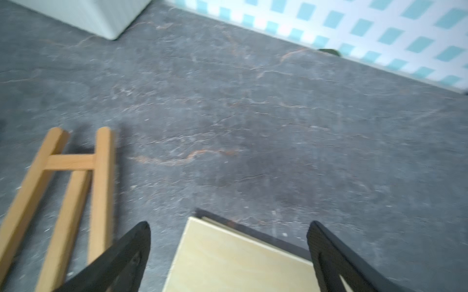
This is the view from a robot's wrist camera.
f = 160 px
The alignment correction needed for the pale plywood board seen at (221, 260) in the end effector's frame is 1.3 cm left and 14.8 cm down.
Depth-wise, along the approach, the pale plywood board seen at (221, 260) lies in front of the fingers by 7.0 cm.
